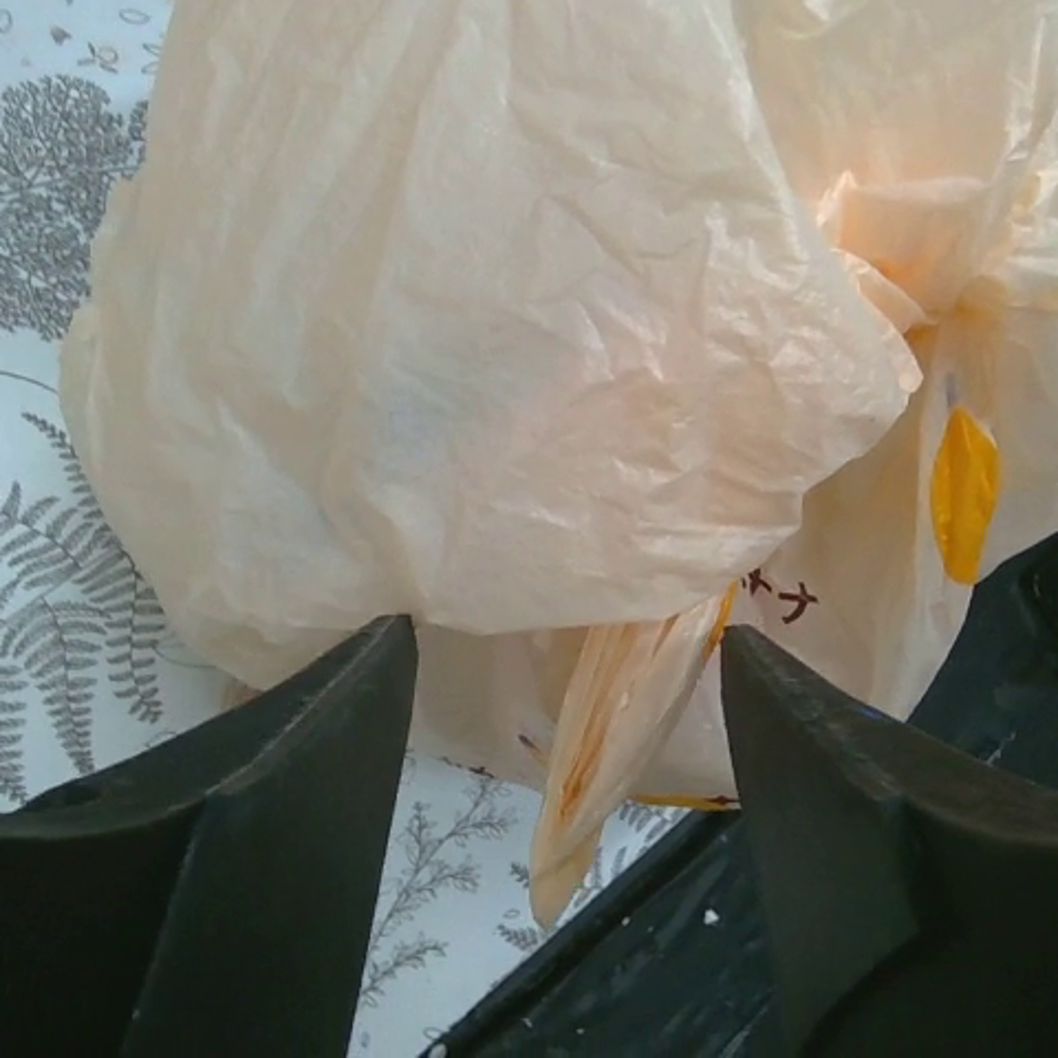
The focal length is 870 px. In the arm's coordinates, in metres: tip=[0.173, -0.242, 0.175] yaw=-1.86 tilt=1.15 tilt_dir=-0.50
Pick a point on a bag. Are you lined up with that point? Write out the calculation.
Bag: pixel (569, 331)
Spot straight below the gripper: (565, 641)
Error right in the image ≈ -0.014 m
Error up in the image ≈ 0.042 m
Image right, in the arm's axes = (cos(yaw), sin(yaw)) = (cos(-1.86), sin(-1.86)) = (-0.285, -0.958)
Image up, in the arm's axes = (-sin(yaw), cos(yaw)) = (0.958, -0.285)
Move = error right · image right + error up · image up = -0.014 · (-0.285, -0.958) + 0.042 · (0.958, -0.285) = (0.044, 0.001) m
New position = tip + move = (0.173, -0.242) + (0.044, 0.001) = (0.217, -0.241) m
Length of the move = √(0.044² + 0.001²) = 0.044 m
Lined up (within 0.02 m)? 0.044 ≥ 0.02, so no
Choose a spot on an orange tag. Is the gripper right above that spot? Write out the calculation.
Orange tag: pixel (966, 463)
Spot straight below the gripper: (565, 641)
Error right in the image ≈ 0.061 m
Error up in the image ≈ 0.032 m
Image right, in the arm's axes = (cos(yaw), sin(yaw)) = (cos(-1.86), sin(-1.86)) = (-0.285, -0.958)
Image up, in the arm's axes = (-sin(yaw), cos(yaw)) = (0.958, -0.285)
Move = error right · image right + error up · image up = 0.061 · (-0.285, -0.958) + 0.032 · (0.958, -0.285) = (0.013, -0.068) m
New position = tip + move = (0.173, -0.242) + (0.013, -0.068) = (0.186, -0.310) m
Length of the move = √(0.013² + (-0.068)²) = 0.069 m
Lined up (within 0.02 m)? 0.069 ≥ 0.02, so no
